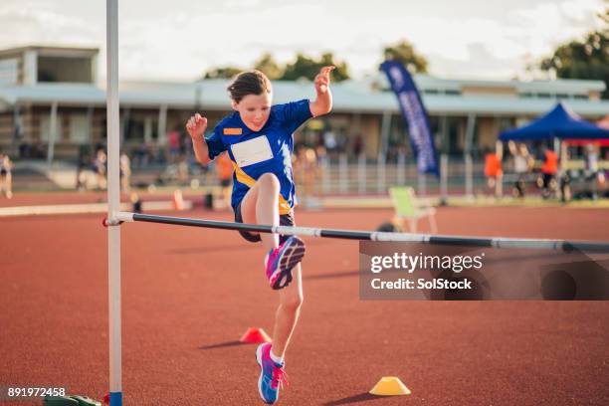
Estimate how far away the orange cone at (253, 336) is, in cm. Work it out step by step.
Endpoints: (240, 338), (270, 340)
Actual size ≈ 25.3 cm
Apparent size = √((270 − 240)² + (340 − 338)²) = 30 px
Focal length ≈ 880 px
Depth = focal length × actual size / apparent size = 880 × 25.3 / 30 = 742.1 cm
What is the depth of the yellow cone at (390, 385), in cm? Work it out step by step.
Endpoints: (369, 391), (410, 391)
Actual size ≈ 26.7 cm
Apparent size = 410 − 369 = 41 px
Depth = focal length × actual size / apparent size = 880 × 26.7 / 41 = 573.1 cm
